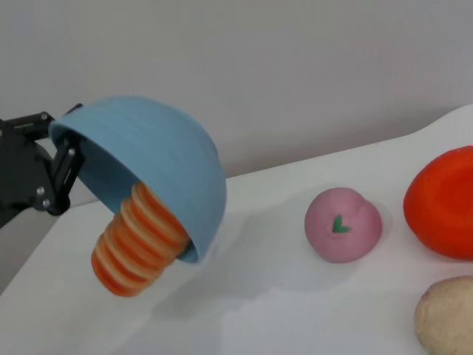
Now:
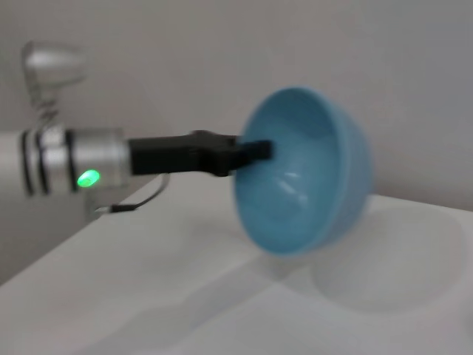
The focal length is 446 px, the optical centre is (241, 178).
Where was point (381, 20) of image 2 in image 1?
[166, 33]
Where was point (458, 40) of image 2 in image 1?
[227, 31]
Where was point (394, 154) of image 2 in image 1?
[229, 137]
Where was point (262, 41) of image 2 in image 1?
[83, 80]
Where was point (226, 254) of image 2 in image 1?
hidden
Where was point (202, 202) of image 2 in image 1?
[90, 243]
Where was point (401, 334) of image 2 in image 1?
[266, 275]
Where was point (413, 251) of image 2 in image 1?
[264, 209]
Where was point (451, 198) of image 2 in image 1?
[285, 157]
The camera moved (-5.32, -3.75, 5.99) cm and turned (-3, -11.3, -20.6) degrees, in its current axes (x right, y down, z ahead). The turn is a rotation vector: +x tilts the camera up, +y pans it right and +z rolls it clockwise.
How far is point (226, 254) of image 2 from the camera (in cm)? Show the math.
Same point in image 1: hidden, so can't triangulate
Depth ~ 56.2 cm
